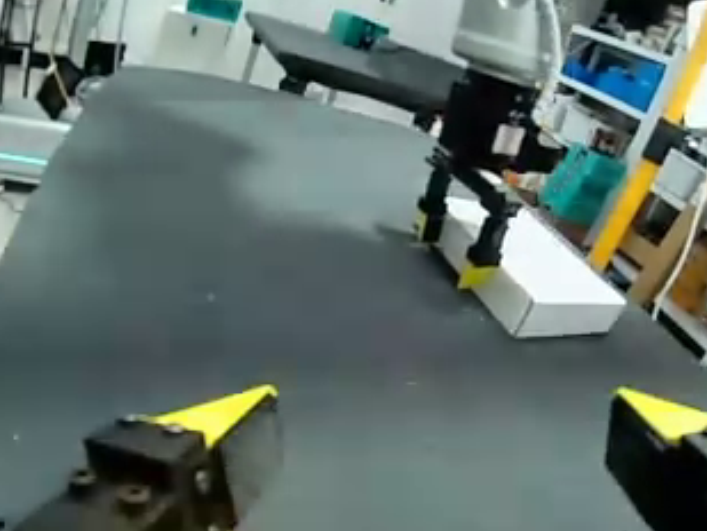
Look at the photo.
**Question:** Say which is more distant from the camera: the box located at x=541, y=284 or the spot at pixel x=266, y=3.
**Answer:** the spot at pixel x=266, y=3

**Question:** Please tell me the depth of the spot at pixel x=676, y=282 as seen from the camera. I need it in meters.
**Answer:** 2.283 m

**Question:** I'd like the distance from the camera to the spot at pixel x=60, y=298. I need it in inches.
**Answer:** 10.6 in

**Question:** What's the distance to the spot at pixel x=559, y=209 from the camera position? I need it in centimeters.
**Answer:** 268.9 cm

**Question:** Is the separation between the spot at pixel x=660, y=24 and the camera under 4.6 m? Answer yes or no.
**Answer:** yes

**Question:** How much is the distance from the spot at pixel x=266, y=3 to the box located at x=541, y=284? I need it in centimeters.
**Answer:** 295.3 cm

